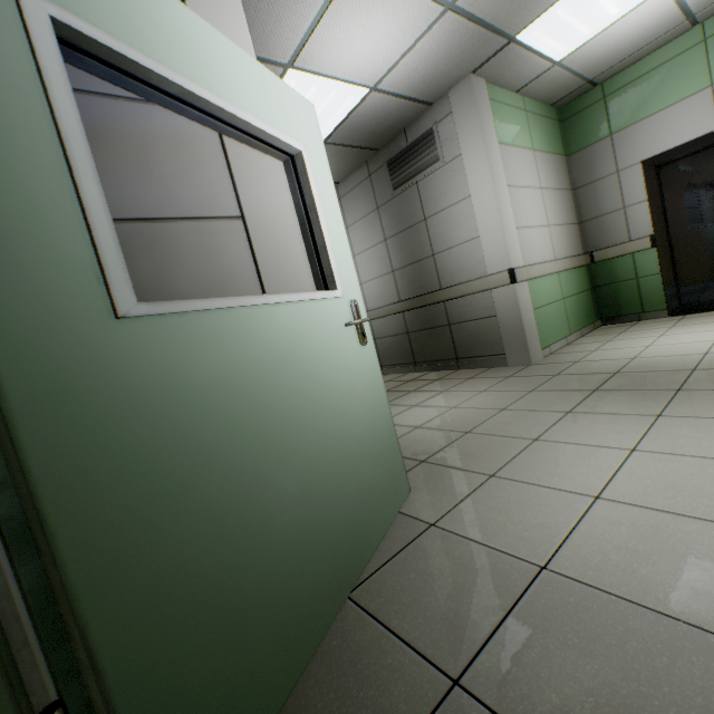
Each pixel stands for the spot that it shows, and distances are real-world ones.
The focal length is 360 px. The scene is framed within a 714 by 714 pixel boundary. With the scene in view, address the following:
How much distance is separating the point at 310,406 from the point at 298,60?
130 inches

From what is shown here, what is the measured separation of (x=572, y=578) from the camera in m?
1.16

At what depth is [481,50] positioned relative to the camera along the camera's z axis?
3.56 m

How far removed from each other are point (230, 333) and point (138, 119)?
117 centimetres

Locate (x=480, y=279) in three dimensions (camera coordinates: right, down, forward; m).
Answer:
(1.51, -0.95, 4.37)

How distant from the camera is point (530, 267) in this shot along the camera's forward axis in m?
4.30

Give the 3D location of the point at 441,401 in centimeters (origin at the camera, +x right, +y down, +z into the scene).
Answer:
(86, 45, 364)

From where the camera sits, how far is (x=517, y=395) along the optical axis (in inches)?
125

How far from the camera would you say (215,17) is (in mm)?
1699

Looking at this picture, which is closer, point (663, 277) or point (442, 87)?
point (442, 87)

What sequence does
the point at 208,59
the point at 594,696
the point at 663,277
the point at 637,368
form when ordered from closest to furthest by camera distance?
1. the point at 594,696
2. the point at 208,59
3. the point at 637,368
4. the point at 663,277

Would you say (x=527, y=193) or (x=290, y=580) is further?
(x=527, y=193)

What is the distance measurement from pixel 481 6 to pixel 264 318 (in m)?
3.63

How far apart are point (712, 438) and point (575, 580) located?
48.4 inches

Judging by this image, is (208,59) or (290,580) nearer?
(290,580)

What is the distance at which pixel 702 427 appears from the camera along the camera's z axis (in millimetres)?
1862

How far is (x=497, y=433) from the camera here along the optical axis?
8.09 ft

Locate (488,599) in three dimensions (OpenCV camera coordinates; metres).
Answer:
(0.43, 0.79, 1.16)

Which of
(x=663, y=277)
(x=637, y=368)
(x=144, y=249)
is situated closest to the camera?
(x=144, y=249)

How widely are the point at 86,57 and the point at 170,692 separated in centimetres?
143

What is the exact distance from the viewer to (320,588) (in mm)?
1165

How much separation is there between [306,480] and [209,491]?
384mm

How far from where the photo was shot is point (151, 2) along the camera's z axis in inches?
39.1
